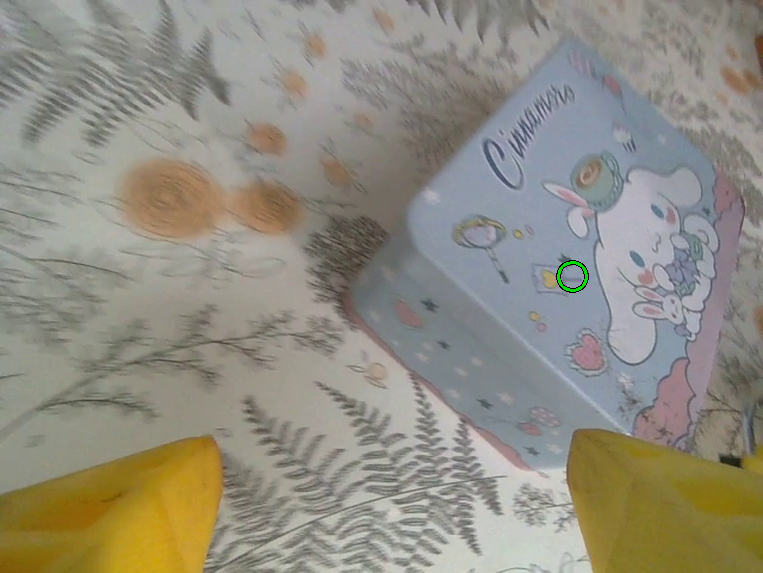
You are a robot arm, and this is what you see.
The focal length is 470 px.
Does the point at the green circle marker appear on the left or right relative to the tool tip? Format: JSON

{"result": "right"}

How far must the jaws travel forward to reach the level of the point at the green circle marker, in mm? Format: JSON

{"result_mm": 84}

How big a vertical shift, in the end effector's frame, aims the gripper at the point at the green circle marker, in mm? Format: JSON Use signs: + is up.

{"up_mm": 2}

